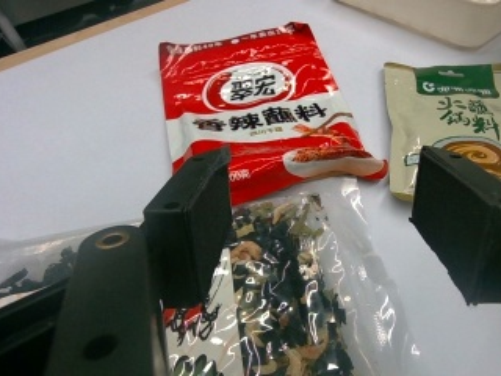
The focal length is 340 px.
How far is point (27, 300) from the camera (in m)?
0.067
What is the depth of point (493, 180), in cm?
8.5
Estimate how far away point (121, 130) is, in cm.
28.4
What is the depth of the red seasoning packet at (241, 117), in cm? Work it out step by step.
Actual span ≈ 15.2 cm
Opposite edges: (167, 129), (341, 101)
Span in the image = √((341 - 167)² + (129 - 101)²) = 176 px
Distance from the camera = focal length · actual span / span in the image = 340 · 15.2 / 176 = 29.4 cm
